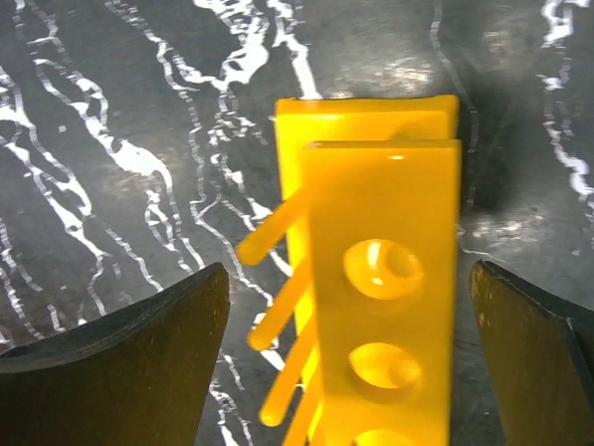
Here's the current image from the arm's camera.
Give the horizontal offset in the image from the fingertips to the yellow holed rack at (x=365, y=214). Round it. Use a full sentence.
Centering the tool tip on the yellow holed rack at (x=365, y=214) calls for a sideways translation of 1 centimeter right.
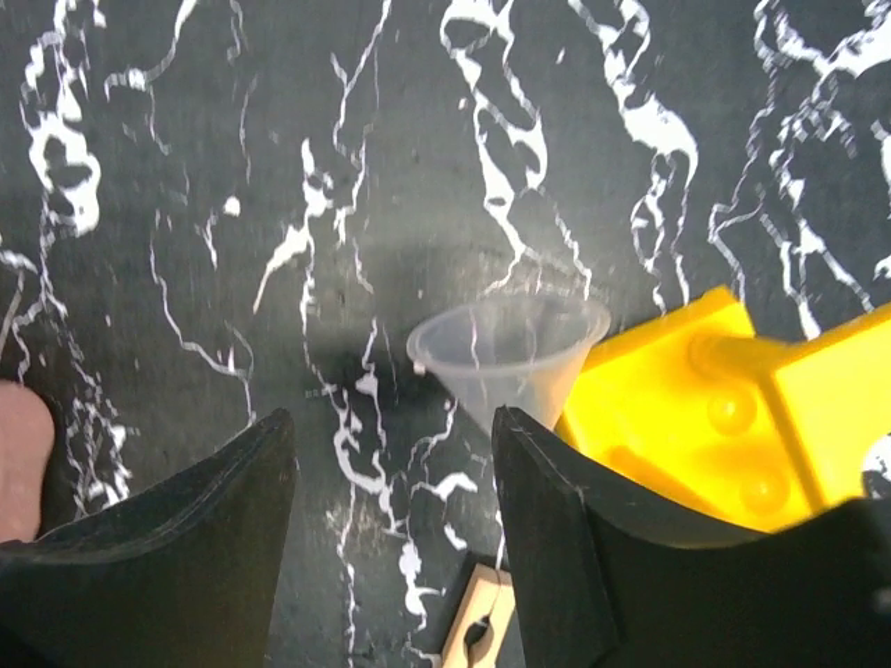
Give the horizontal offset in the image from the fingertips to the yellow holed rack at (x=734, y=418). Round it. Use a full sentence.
Centering the tool tip on the yellow holed rack at (x=734, y=418) calls for a sideways translation of 12 centimeters right.
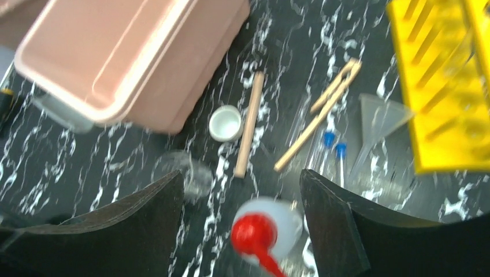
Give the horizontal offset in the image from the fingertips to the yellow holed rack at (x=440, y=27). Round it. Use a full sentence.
Centering the tool tip on the yellow holed rack at (x=440, y=27) calls for a sideways translation of 25 centimeters right.
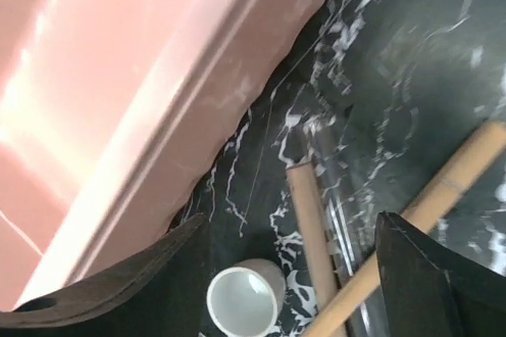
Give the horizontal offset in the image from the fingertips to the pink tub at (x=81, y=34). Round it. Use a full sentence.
Centering the tool tip on the pink tub at (x=81, y=34) calls for a sideways translation of 14 centimeters left.
